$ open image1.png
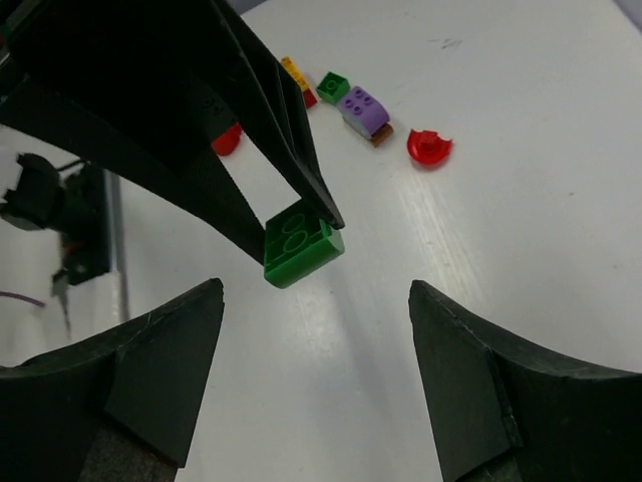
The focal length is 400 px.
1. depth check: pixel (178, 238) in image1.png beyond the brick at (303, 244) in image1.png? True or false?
True.
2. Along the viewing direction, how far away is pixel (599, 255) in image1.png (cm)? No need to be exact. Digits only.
37
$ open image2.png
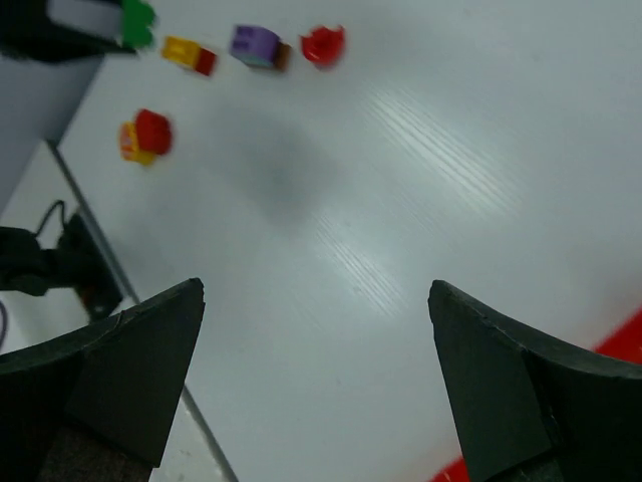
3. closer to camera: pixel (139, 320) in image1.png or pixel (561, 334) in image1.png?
pixel (139, 320) in image1.png
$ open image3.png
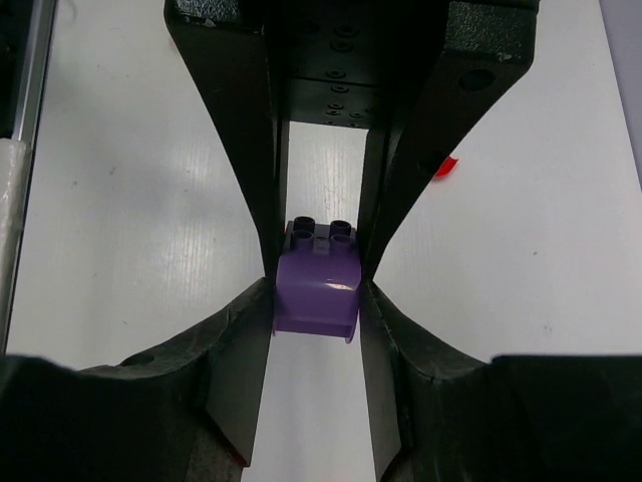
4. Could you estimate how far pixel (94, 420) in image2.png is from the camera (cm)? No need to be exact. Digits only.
8
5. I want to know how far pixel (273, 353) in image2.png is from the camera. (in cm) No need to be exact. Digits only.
46
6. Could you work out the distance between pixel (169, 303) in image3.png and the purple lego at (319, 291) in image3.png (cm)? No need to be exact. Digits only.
30
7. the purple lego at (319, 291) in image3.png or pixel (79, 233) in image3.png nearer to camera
purple lego at (319, 291) in image3.png
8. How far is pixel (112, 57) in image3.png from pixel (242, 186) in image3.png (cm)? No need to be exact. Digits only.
45
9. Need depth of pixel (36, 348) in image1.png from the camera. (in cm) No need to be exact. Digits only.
58
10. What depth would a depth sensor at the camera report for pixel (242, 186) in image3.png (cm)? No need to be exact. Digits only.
13
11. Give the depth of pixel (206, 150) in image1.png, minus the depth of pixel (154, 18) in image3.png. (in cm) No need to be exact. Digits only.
-28
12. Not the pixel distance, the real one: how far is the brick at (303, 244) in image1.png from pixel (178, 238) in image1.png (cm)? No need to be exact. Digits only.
43
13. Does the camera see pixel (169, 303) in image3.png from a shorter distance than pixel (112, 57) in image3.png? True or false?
True.
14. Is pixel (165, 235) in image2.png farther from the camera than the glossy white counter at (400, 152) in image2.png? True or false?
True.
